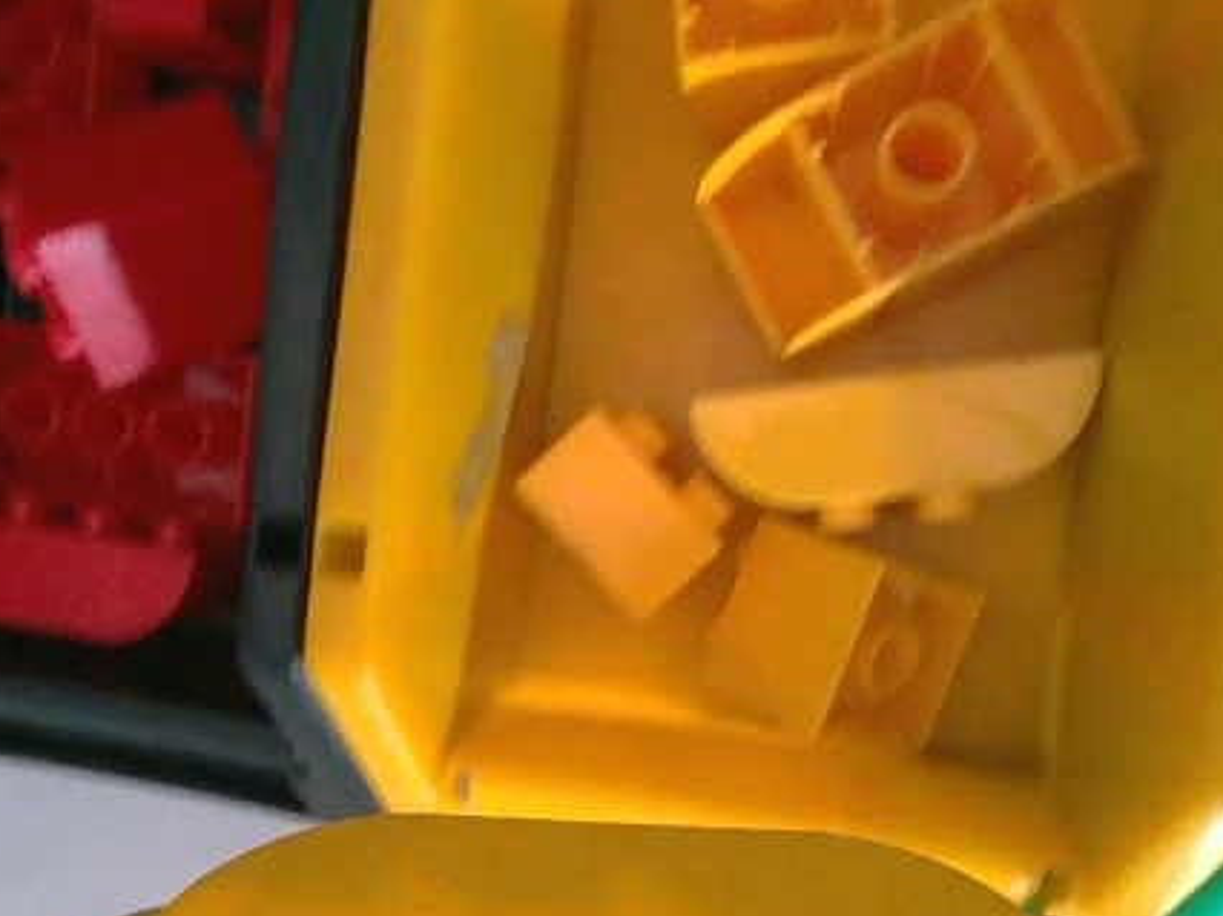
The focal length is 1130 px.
the yellow arched plastic brick located at column 937, row 435 size along longest axis: 5.7 cm.
camera range to the yellow plastic bin located at column 535, row 277: 19.1 cm.
the yellow arched plastic brick located at column 937, row 435 est. width: 2.0 cm.
lens-to-yellow arched plastic brick located at column 937, row 435 distance: 17.5 cm.
